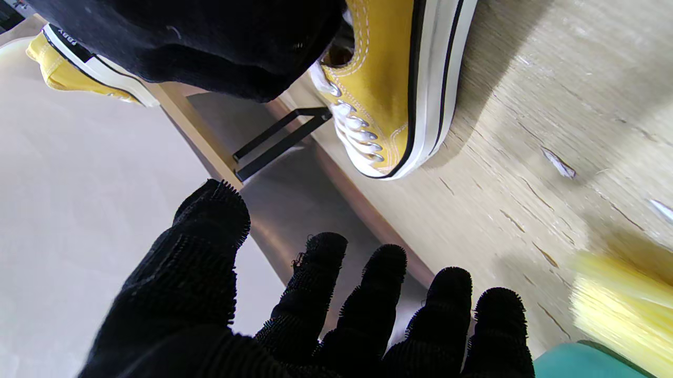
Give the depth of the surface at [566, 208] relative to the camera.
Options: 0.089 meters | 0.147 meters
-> 0.147 meters
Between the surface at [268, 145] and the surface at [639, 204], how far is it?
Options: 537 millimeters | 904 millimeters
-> 537 millimeters
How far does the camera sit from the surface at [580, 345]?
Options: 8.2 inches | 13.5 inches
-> 8.2 inches
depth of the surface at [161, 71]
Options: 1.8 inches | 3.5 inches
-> 3.5 inches
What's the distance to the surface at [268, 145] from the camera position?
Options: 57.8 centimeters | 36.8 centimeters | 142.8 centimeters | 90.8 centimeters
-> 57.8 centimeters
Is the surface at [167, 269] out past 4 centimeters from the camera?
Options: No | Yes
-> Yes
